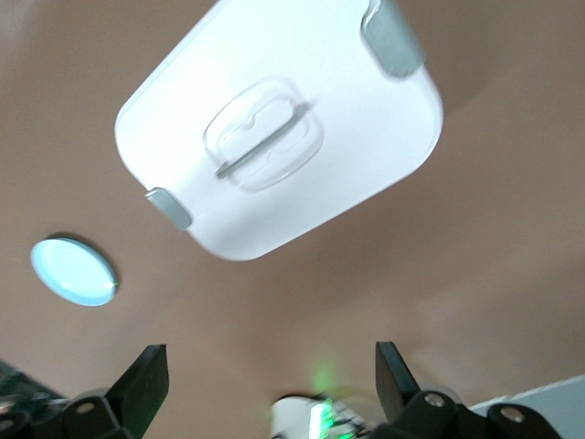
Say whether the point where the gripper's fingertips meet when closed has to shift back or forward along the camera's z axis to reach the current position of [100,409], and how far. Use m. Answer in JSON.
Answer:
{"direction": "back", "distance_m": 0.062}

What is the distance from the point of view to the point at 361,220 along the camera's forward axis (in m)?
0.582

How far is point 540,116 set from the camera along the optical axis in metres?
0.453

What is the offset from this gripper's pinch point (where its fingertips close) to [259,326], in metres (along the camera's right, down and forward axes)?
(-0.067, 0.172, 0.610)

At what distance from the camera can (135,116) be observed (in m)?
0.386

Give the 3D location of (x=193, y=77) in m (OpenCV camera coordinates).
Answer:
(-0.101, -0.143, 0.351)

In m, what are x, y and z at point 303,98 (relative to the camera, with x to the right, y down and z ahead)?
(0.009, -0.120, 0.345)

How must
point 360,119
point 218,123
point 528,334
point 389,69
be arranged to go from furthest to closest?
point 528,334
point 218,123
point 360,119
point 389,69

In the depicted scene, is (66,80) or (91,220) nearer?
(66,80)

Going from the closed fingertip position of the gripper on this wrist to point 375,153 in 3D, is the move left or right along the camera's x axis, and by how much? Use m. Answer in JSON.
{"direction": "right", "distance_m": 0.093}

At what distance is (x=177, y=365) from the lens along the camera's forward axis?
36.03 inches

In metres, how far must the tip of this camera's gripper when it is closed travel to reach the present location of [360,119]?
0.253

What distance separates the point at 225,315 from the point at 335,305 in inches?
9.77

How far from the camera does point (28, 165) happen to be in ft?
2.138

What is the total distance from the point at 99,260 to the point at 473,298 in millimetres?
744

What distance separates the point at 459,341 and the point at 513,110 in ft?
1.468

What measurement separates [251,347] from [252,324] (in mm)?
82

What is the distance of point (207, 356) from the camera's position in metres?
0.868

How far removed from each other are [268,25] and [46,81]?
443mm

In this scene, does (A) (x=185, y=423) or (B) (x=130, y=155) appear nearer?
(B) (x=130, y=155)

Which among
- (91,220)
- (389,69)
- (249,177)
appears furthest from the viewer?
(91,220)

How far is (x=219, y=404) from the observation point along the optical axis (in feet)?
3.232

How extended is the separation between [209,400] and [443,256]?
2.504 ft

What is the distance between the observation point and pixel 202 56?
13.32 inches

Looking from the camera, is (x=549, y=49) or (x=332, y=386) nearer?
(x=549, y=49)

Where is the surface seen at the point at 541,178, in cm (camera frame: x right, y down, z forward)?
(34.7, -5.9, 49.2)

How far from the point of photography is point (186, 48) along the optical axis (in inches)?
13.26
